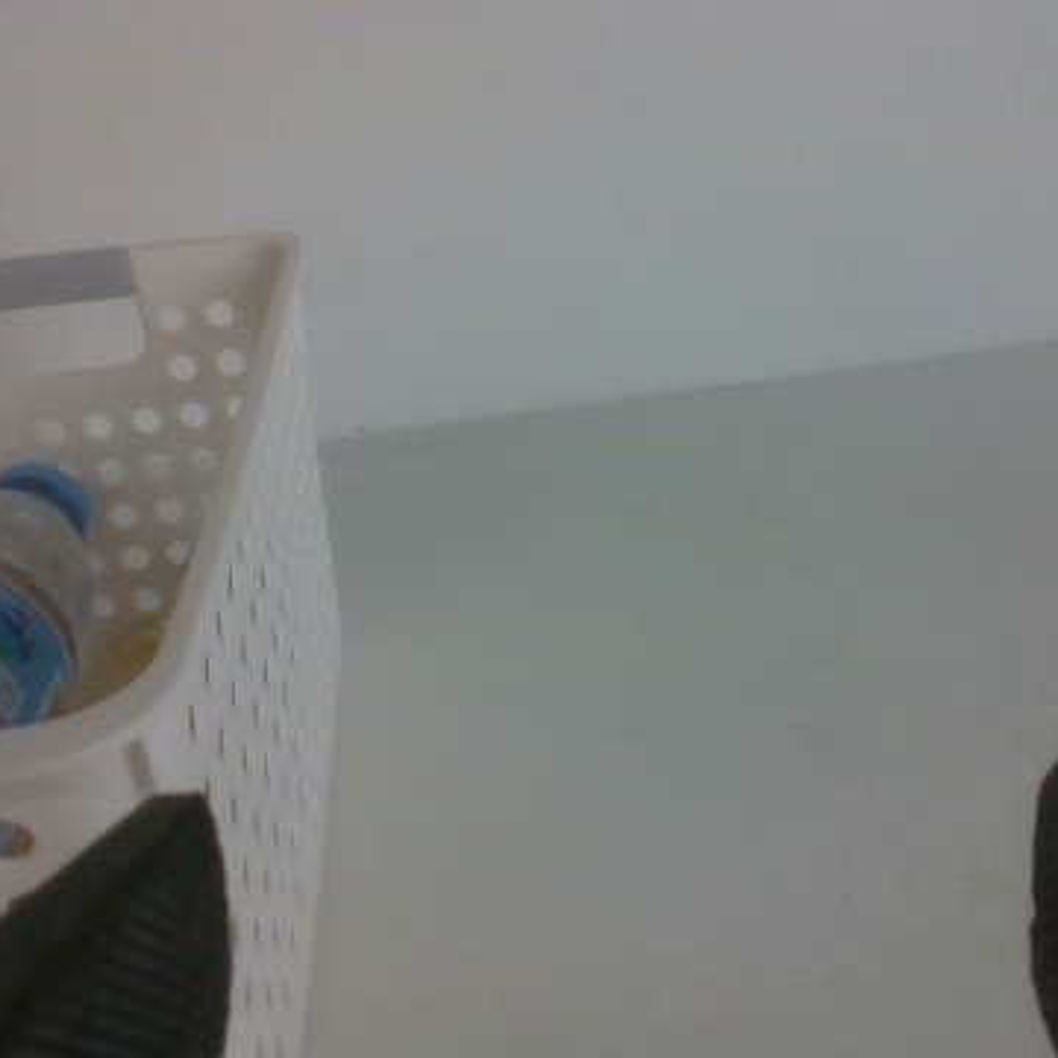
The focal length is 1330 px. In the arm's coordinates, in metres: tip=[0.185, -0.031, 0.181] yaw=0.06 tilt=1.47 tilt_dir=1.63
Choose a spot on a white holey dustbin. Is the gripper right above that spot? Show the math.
White holey dustbin: pixel (263, 559)
Where the gripper would land: below the picture
Gap right in the picture ≈ -0.082 m
Gap up in the picture ≈ 0.178 m
Picture right, in the arm's axes = (cos(yaw), sin(yaw)) = (cos(0.06), sin(0.06)) = (0.998, 0.060)
Picture up, in the arm's axes = (-sin(yaw), cos(yaw)) = (-0.060, 0.998)
Move = gap right × picture right + gap up × picture up = -0.082 × (0.998, 0.060) + 0.178 × (-0.060, 0.998) = (-0.093, 0.173) m
Goal = tip + move = (0.185, -0.031) + (-0.093, 0.173) = (0.092, 0.142) m
Length of the move = √((-0.093)² + 0.173²) = 0.196 m
Lined up (within 0.02 m)? 0.196 ≥ 0.02, so no
